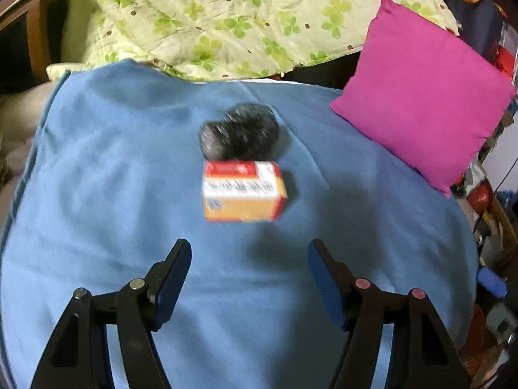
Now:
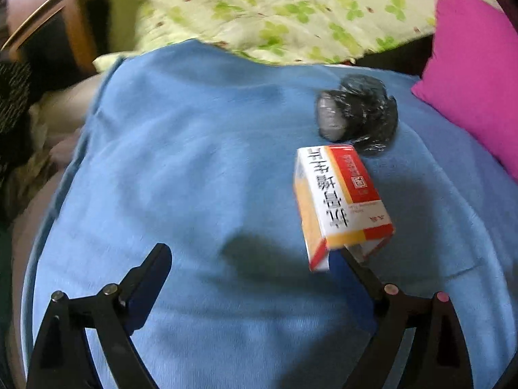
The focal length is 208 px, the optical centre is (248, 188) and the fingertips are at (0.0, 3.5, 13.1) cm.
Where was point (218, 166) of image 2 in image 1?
[127, 182]
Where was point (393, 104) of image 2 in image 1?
[279, 127]
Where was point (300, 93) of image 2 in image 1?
[205, 115]
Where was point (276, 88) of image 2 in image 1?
[187, 111]
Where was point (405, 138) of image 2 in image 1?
[294, 155]
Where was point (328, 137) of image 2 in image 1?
[209, 158]
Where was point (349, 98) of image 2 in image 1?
[229, 127]
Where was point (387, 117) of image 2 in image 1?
[268, 140]
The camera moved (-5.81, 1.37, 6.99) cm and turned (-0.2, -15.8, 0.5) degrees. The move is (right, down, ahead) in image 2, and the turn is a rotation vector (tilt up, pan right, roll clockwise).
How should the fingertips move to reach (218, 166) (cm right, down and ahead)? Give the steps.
Same point in image 1: (127, 182)
Lens distortion: too large to triangulate
Estimated depth ≈ 20.6 cm
Right of the camera = (x - centre x) * depth / focal length = (218 - 248) * 20.6 / 208 = -3.0 cm
Down from the camera = (y - centre y) * depth / focal length = (166 - 188) * 20.6 / 208 = -2.2 cm
From the fingertips = (right, down, depth) - fingertips = (-3.0, -2.2, 20.6) - (0.0, 3.5, 13.1) = (-3.0, -5.7, 7.5) cm
Is that point where the fingertips would close? no
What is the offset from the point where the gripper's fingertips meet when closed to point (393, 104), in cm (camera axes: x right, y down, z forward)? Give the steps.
Same point in image 1: (279, 127)
Lens distortion: too large to triangulate
Estimated depth ≈ 18.6 cm
Right of the camera ≈ 17.1 cm
Down from the camera ≈ -9.9 cm
From the fingertips = (right, down, depth) - fingertips = (17.1, -9.9, 18.6) - (0.0, 3.5, 13.1) = (17.1, -13.4, 5.5) cm
Is that point where the fingertips would close? no
